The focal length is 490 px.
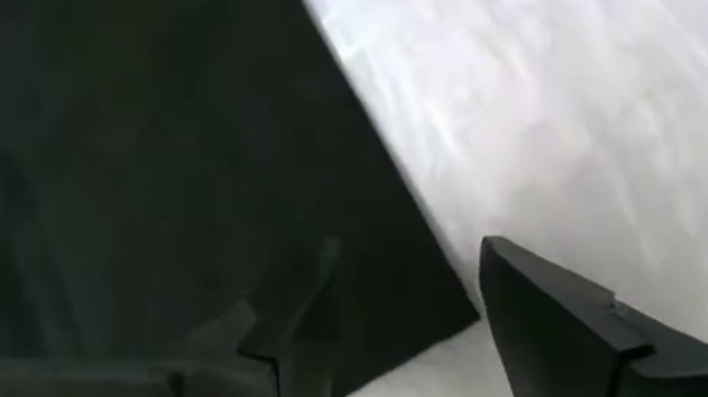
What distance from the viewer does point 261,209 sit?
5.55 inches

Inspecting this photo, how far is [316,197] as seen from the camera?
0.444 feet

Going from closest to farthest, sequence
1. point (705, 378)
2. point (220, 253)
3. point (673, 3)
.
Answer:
1. point (705, 378)
2. point (673, 3)
3. point (220, 253)

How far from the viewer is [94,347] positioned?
157mm

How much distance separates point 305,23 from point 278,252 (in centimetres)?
6.6

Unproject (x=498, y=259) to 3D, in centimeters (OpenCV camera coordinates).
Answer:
(2.8, 1.2, 9.6)

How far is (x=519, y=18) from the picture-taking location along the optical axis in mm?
121

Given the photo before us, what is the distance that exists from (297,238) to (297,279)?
54 mm

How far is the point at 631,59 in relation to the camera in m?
0.112

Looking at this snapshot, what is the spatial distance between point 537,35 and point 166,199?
0.116m

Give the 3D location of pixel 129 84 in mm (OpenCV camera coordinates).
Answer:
(-74, -38, 162)

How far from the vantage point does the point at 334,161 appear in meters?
0.134

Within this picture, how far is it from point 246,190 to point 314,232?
0.083 feet

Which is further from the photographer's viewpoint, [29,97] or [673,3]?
[29,97]

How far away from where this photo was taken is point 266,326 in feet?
0.219

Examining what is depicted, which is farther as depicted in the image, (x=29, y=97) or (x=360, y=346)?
(x=29, y=97)

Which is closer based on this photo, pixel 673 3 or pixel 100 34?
pixel 673 3

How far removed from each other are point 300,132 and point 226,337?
8.3 cm

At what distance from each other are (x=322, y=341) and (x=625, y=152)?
80 millimetres

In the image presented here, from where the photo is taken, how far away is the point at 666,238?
0.347ft

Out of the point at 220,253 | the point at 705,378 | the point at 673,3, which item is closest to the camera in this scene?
the point at 705,378

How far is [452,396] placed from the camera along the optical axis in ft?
0.386

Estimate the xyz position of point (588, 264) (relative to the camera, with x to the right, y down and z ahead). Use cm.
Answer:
(5.4, 1.5, 11.0)
